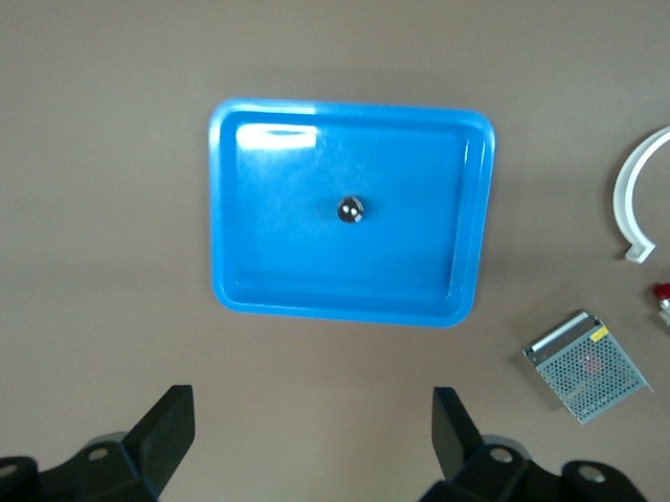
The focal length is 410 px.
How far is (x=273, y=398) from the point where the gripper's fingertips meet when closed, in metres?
0.459

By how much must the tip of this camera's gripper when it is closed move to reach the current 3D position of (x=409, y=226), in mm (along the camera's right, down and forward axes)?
(102, -100, 356)

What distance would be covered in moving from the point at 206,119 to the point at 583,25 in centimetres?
45.3

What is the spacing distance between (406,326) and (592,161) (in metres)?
0.310

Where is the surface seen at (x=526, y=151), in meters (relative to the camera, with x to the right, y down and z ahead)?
(0.229, -0.127, 0.492)

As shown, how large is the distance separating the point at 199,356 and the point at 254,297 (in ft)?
0.433

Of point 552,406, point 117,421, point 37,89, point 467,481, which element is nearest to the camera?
point 467,481

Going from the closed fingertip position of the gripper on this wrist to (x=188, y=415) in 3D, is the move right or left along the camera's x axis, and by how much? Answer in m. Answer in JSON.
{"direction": "left", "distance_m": 0.044}

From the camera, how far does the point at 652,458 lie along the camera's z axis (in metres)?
0.585

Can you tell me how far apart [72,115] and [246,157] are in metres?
0.226

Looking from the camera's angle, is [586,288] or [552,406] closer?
[586,288]

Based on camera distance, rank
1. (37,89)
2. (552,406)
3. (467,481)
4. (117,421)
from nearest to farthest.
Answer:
(467,481) < (37,89) < (552,406) < (117,421)

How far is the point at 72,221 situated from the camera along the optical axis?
541 millimetres

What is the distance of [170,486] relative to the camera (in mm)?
640

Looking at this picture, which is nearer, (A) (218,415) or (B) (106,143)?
(B) (106,143)

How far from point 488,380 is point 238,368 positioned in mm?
355

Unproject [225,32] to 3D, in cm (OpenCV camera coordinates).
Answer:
(-13.3, -26.3, 47.6)

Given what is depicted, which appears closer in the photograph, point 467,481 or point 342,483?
point 467,481

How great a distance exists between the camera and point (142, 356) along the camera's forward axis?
585 millimetres

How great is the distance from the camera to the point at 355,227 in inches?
20.63

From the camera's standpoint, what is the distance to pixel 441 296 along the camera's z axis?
539 mm

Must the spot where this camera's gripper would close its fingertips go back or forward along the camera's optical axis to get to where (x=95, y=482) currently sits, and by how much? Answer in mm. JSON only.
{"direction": "back", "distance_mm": 73}

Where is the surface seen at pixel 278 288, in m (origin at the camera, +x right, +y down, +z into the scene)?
(-0.080, 0.044, 0.549)

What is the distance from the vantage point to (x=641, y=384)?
20.42 inches

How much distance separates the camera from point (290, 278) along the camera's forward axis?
1.788 feet

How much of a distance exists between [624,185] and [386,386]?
0.397 metres

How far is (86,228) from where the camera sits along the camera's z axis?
1.779ft
